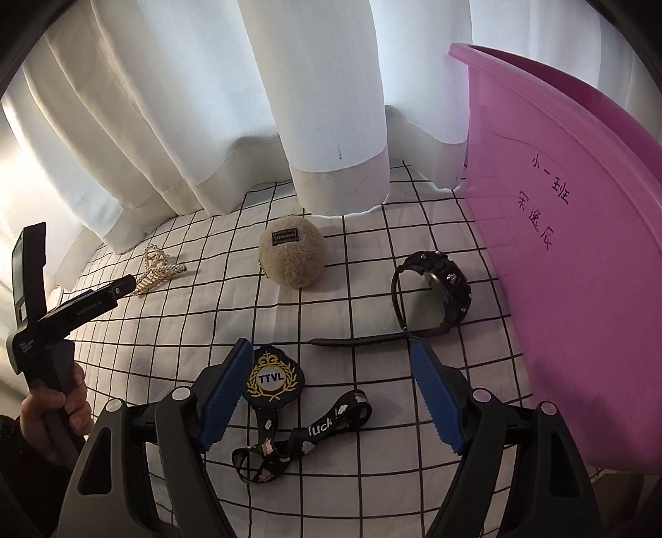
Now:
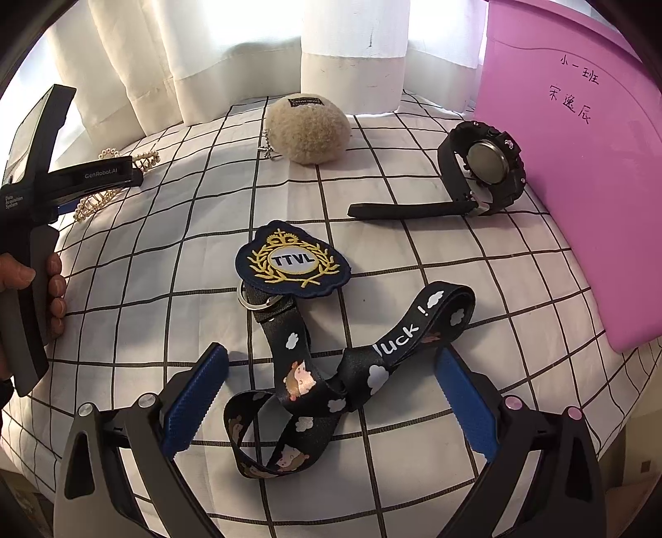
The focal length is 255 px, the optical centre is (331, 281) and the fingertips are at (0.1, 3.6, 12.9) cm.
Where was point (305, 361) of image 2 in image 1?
[271, 438]
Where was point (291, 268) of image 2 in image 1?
[268, 385]
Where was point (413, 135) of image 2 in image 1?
[390, 239]
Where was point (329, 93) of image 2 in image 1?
[314, 203]
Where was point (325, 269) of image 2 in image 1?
[287, 387]
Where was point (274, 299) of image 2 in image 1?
[256, 405]
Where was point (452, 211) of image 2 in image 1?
[389, 341]
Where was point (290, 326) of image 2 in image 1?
[268, 414]
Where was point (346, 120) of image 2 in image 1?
[318, 250]
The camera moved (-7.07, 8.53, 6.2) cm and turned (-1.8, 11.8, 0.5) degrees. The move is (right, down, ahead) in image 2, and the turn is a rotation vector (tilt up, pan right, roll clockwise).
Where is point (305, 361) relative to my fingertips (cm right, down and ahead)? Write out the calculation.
Match in image 1: (271, 438)
Lens distortion: too large to triangulate
Depth by eye ≈ 9.2 cm
Right of the camera = (x - centre x) × depth / focal length = (305 - 331) × 9.2 / 255 = -0.9 cm
Down from the camera = (y - centre y) × depth / focal length = (361 - 281) × 9.2 / 255 = 2.9 cm
From the fingertips = (right, down, depth) - fingertips = (-0.9, 2.9, 9.2) - (0.1, 3.6, 12.9) = (-1.0, -0.7, -3.7) cm
Is that point where the fingertips would close? maybe
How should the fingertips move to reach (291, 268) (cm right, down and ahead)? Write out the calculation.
Match in image 1: (268, 385)
Lens distortion: too large to triangulate
Depth by eye ≈ 11.7 cm
Right of the camera = (x - centre x) × depth / focal length = (291 - 331) × 11.7 / 255 = -1.8 cm
Down from the camera = (y - centre y) × depth / focal length = (268 - 281) × 11.7 / 255 = -0.6 cm
From the fingertips = (right, down, depth) - fingertips = (-1.8, -0.6, 11.7) - (0.1, 3.6, 12.9) = (-1.9, -4.2, -1.2) cm
Is that point where the fingertips would close? no
